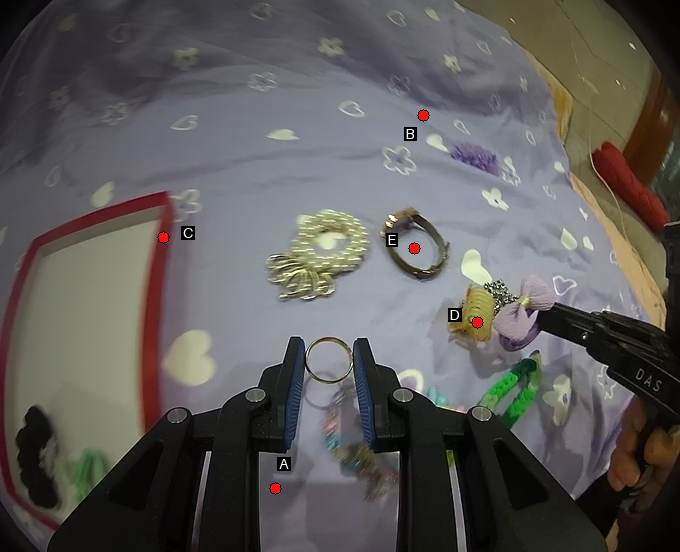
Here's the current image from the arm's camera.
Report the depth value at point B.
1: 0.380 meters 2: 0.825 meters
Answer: 1
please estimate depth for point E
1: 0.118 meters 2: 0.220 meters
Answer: 2
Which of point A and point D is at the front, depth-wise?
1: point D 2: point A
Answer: 2
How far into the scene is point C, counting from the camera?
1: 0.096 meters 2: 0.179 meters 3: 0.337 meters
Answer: 2
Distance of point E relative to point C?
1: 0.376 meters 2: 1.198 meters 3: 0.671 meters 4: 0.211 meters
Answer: 4
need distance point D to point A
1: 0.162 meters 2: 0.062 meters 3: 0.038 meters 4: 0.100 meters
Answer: 1
